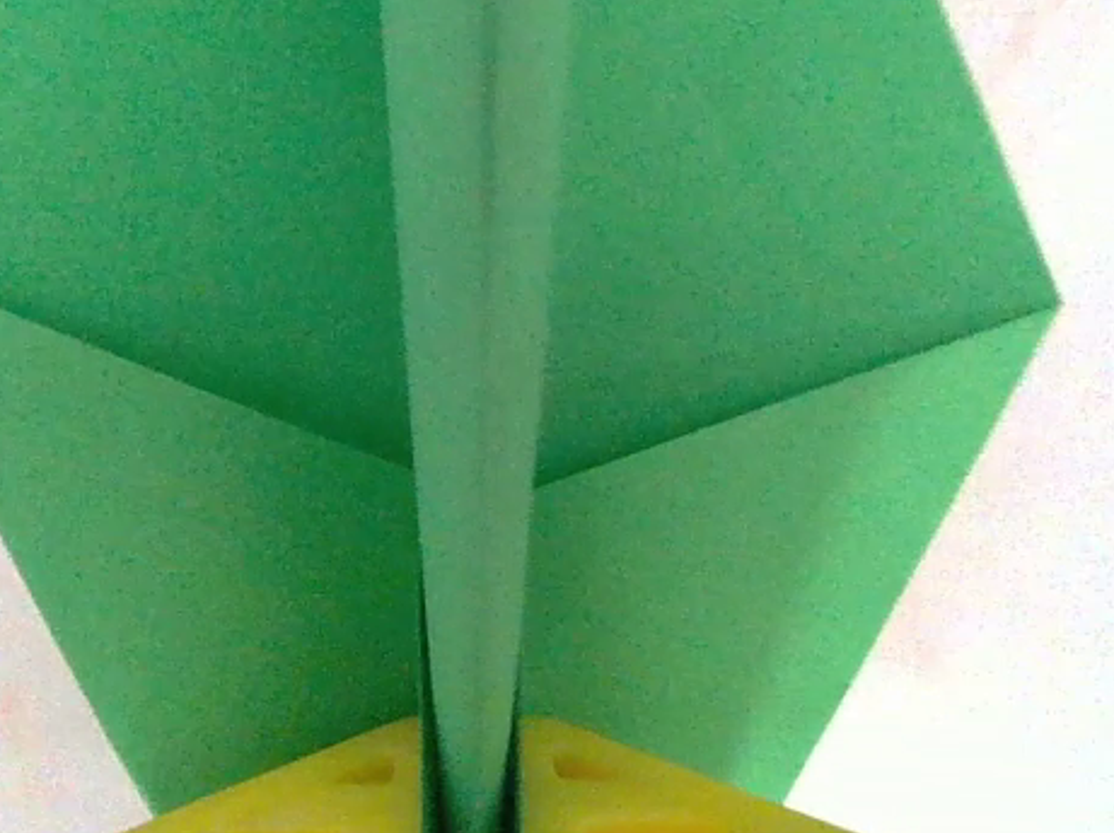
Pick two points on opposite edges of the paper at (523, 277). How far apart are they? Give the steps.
Physical size: about 10.4 cm
Edge pixels: (8, 545), (956, 53)
Apparent size = sqrt((956 - 8)^2 + (545 - 53)^2) = 1068 px
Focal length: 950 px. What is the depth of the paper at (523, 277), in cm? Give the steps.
Distance = focal length * physical size / apparent size = 950 * 10.4 / 1068 = 9.3 cm
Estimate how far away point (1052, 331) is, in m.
0.107
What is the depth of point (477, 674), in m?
0.067
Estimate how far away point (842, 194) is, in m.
0.091
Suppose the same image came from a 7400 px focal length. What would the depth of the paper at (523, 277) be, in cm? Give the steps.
Distance = focal length * physical size / apparent size = 7400 * 10.4 / 1068 = 72.1 cm
